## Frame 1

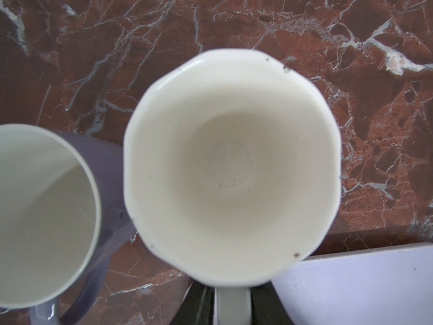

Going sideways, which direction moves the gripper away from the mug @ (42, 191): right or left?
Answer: right
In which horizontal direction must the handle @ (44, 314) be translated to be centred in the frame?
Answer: right
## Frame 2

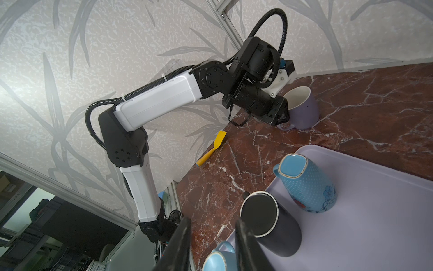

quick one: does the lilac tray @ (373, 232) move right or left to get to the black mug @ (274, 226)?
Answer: left
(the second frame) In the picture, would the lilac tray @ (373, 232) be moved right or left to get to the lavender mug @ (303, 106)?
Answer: left
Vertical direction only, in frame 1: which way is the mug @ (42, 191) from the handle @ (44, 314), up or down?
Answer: up
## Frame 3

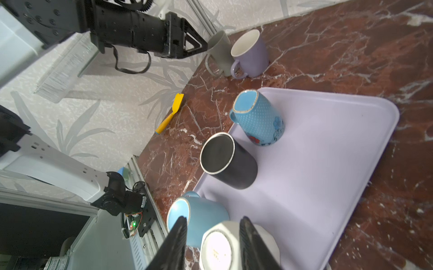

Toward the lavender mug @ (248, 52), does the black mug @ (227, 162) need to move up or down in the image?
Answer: up
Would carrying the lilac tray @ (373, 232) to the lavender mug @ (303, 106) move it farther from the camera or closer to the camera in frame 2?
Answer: farther
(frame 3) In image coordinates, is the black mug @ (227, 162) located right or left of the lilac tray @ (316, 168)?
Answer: left
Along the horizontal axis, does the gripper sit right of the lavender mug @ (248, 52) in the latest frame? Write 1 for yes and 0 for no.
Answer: 0
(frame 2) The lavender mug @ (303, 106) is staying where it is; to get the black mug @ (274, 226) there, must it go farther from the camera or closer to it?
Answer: farther
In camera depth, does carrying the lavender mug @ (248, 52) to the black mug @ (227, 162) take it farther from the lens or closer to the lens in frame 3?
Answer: closer
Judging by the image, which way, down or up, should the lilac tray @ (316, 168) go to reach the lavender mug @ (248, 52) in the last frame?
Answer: up
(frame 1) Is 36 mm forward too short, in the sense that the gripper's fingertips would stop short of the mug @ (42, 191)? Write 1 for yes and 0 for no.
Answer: 1
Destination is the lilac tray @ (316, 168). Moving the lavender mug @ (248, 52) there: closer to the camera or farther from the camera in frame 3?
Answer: closer
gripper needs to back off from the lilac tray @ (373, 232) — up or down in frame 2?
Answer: up
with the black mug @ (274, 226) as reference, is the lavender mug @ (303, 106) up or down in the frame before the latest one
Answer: up
